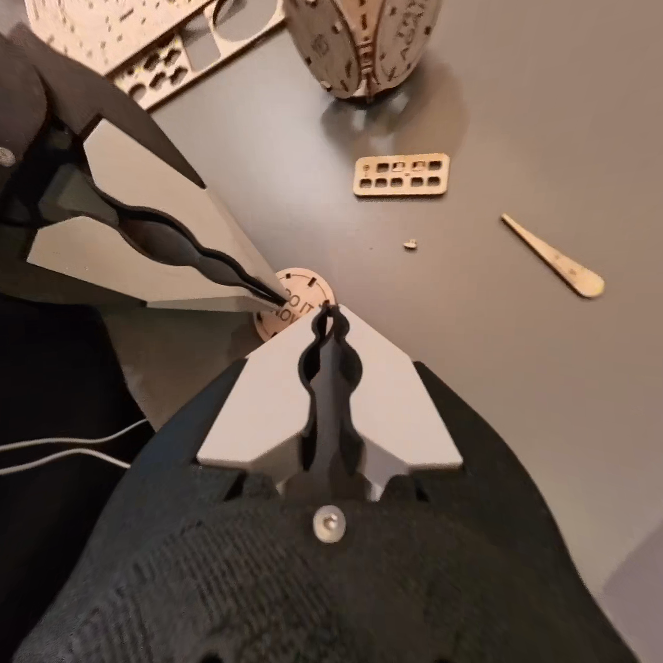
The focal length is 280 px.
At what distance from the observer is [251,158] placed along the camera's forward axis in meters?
0.192

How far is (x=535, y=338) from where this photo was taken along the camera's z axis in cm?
14.4

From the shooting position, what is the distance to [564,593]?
0.045 m

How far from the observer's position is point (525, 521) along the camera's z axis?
0.054 meters

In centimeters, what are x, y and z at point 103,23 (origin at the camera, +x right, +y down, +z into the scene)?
(-18.5, -25.1, 22.6)

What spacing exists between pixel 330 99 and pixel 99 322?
224 mm

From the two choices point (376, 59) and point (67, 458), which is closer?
point (376, 59)

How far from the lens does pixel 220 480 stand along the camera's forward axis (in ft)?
0.198

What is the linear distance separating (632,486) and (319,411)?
152 mm

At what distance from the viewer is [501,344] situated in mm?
147

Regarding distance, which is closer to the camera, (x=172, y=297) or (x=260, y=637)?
(x=260, y=637)

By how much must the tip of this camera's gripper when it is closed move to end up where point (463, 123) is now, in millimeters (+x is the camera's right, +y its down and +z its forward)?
(78, -108, 11)

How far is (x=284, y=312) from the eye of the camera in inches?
6.78

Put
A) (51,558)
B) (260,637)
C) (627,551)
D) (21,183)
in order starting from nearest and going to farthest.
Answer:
1. (260,637)
2. (21,183)
3. (627,551)
4. (51,558)

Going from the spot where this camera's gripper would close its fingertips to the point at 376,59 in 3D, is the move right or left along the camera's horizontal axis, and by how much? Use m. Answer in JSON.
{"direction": "right", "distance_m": 0.022}

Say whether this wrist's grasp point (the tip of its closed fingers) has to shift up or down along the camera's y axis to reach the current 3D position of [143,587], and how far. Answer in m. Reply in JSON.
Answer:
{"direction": "down", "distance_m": 0.053}

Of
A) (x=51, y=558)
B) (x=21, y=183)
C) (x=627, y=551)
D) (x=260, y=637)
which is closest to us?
(x=260, y=637)

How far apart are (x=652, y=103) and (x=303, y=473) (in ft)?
0.889

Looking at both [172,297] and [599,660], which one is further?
[172,297]

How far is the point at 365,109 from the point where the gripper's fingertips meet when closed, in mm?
132

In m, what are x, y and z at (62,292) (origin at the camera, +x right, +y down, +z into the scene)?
(-0.105, -0.015, 0.109)

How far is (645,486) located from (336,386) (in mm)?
150

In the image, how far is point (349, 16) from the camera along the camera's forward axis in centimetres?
16.2

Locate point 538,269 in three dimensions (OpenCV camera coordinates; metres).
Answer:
(0.109, -0.033, 0.147)

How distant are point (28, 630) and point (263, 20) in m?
0.389

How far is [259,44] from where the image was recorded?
0.201 metres

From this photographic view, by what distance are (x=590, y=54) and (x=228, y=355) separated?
0.269 m
